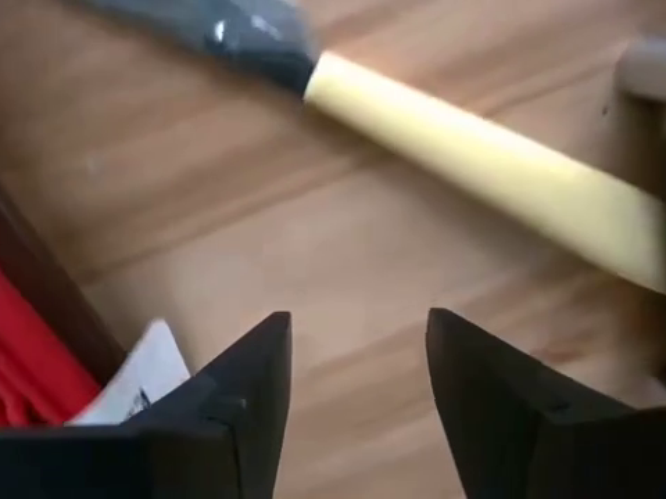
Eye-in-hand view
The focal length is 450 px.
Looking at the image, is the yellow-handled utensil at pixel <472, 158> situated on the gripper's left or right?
right

